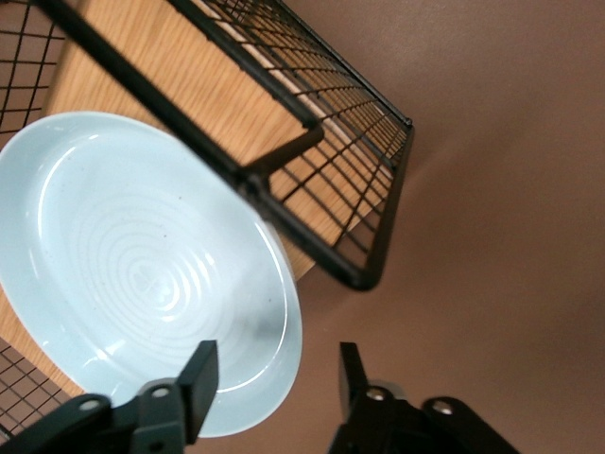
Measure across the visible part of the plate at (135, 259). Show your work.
Real size ≈ 17.2 cm
Edges: (5, 147), (279, 404)
Apparent size = √((279 - 5)² + (404 - 147)²) = 376 px
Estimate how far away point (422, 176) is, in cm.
29.9
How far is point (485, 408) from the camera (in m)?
0.361
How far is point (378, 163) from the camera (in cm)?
14.5
